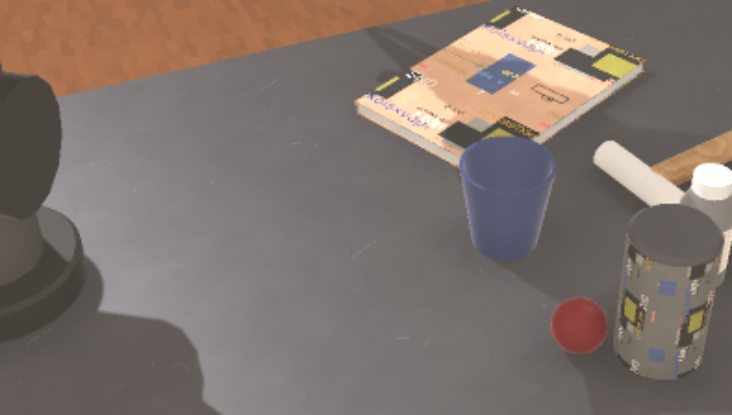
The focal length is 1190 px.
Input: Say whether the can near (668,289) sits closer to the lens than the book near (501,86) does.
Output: yes
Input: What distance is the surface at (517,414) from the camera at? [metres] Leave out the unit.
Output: 0.87
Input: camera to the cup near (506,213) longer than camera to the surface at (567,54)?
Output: no
